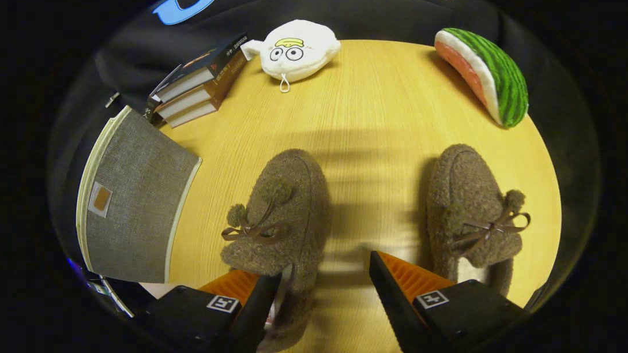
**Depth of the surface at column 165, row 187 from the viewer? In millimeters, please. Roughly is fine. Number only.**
224

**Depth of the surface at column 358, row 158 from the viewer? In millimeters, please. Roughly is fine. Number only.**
232

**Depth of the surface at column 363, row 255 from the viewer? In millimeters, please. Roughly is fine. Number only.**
173

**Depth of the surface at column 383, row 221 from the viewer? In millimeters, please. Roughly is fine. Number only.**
186

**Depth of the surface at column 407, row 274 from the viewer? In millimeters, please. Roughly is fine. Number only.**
95

